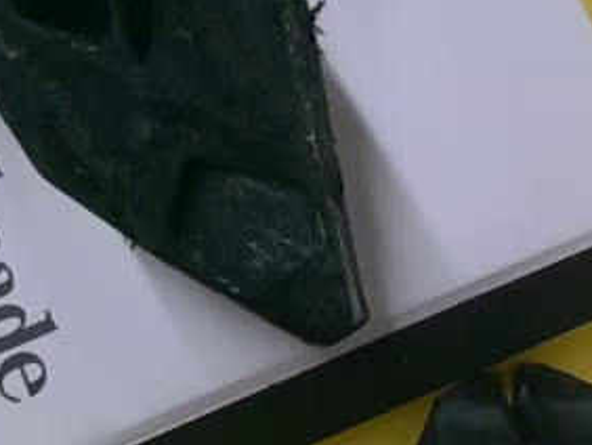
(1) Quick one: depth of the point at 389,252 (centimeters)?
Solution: Approximately 8.7 cm.
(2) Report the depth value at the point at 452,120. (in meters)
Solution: Approximately 0.091 m.
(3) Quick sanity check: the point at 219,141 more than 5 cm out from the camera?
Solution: Yes.
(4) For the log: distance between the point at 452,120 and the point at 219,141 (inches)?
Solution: Approximately 1.2 in.
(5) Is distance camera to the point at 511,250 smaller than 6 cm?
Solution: No.
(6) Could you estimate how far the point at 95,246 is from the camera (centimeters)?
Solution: Approximately 9.3 cm.
